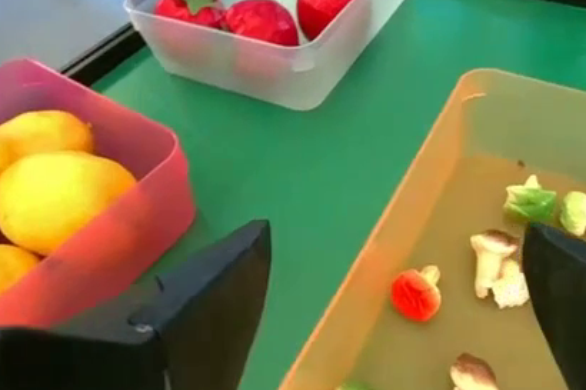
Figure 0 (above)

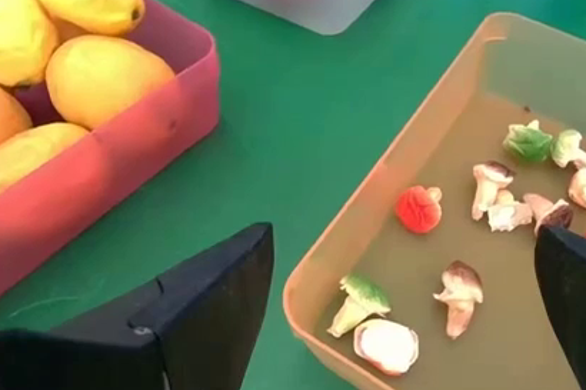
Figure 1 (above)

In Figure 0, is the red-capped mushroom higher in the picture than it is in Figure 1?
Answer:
no
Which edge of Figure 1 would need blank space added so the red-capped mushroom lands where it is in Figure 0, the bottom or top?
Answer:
top
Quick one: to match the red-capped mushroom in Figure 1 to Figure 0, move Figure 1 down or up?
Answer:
down
